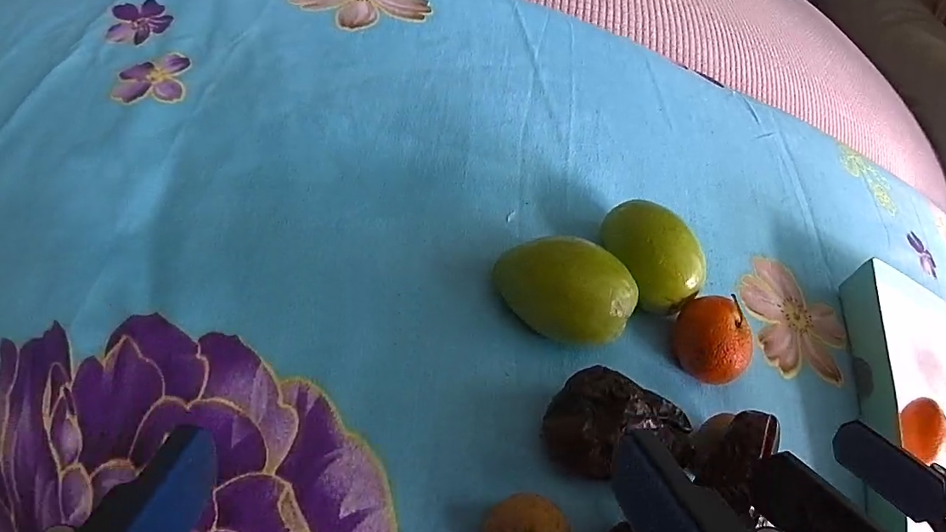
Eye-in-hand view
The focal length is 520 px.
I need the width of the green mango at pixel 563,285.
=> ~1.4 inches
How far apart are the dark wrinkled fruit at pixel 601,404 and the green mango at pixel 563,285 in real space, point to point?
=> ~1.7 inches
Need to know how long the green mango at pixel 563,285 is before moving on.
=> ~2.0 inches
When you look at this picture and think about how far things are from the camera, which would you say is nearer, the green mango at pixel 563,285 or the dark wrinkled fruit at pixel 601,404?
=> The dark wrinkled fruit
